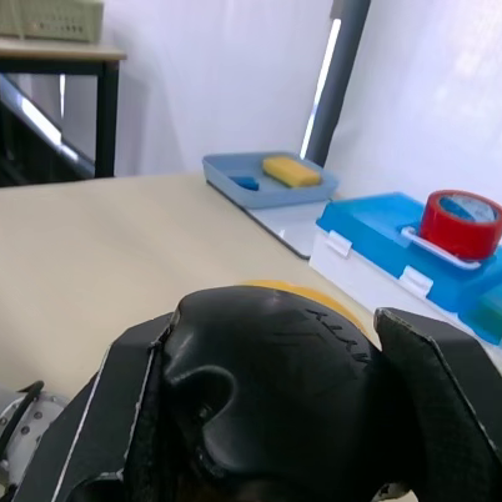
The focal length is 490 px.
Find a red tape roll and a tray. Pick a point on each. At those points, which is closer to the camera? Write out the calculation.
Red tape roll: at (463, 226), depth ≈ 55.8 cm
Tray: at (265, 181), depth ≈ 87.3 cm
Comparison: 55.8 < 87.3
Answer: red tape roll
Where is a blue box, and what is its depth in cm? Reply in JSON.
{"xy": [396, 257], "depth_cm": 56.6}
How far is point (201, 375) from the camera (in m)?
0.071
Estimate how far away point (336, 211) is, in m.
0.623
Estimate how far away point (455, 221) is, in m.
0.561
